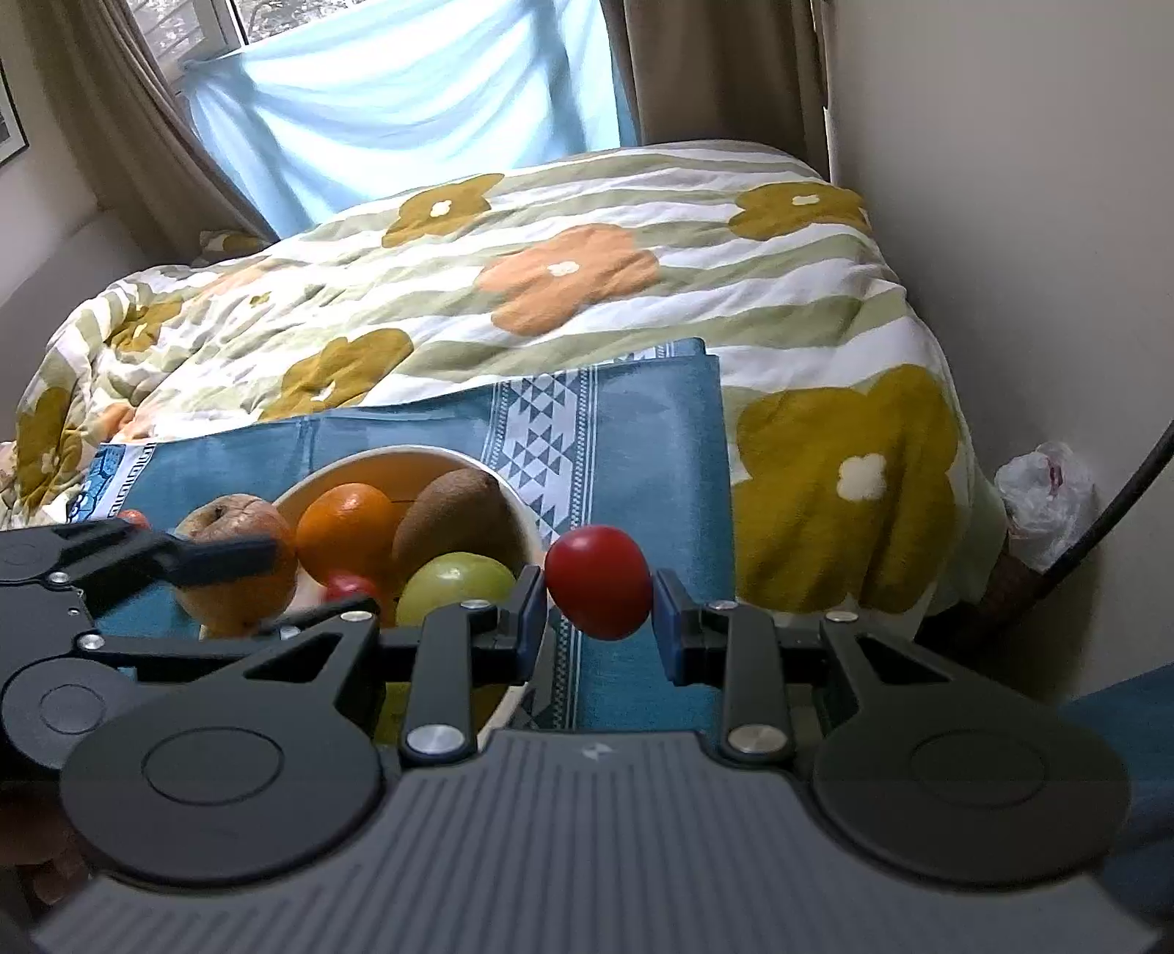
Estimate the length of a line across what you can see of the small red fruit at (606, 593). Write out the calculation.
Physical span ≈ 3.1 cm
Edges: (571, 530), (630, 634)
Span in the image = √((630 - 571)² + (634 - 530)²) = 120 px
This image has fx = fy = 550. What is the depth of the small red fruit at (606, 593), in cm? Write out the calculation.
Depth = focal length · physical span / span in the image = 550 · 3.1 / 120 = 14.2 cm
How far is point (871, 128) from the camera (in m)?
0.859
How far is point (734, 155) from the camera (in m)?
1.021
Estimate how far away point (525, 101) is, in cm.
127.7
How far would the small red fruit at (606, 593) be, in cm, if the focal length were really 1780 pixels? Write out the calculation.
Depth = focal length · physical span / span in the image = 1780 · 3.1 / 120 = 46.0 cm
